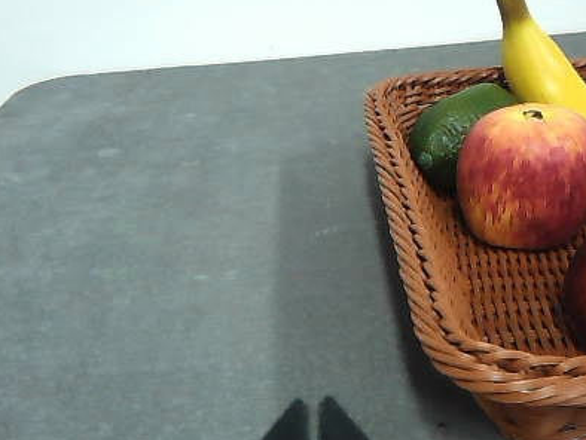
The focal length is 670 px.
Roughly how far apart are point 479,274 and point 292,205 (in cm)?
14.3

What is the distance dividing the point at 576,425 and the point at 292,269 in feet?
0.583

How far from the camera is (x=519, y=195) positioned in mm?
318

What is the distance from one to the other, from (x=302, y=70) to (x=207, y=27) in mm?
106

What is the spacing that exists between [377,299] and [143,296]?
0.124m

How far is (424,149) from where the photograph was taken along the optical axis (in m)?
0.386

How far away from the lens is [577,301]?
0.890ft

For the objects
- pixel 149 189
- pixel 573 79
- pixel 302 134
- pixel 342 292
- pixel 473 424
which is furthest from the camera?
pixel 302 134

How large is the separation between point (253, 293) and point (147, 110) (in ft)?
1.024

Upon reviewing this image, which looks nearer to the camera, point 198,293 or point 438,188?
point 198,293

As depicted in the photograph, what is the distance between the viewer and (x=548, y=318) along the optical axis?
11.79 inches

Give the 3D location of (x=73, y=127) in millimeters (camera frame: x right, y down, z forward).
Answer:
(-187, -79, 591)

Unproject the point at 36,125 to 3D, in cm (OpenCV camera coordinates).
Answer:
(-22.3, -8.2, 60.4)

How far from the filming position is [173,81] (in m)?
0.682

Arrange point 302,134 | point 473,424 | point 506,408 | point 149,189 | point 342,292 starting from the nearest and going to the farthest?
point 506,408
point 473,424
point 342,292
point 149,189
point 302,134

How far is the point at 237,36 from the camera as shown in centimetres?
69.8

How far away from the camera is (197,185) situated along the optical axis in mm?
471

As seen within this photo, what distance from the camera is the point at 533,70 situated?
392 mm

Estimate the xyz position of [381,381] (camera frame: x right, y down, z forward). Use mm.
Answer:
(38, 70, 289)

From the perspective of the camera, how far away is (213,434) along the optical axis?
0.893 ft

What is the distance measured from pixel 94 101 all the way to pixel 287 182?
0.892ft

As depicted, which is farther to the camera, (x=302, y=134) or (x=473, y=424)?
(x=302, y=134)

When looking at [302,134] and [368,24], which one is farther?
[368,24]
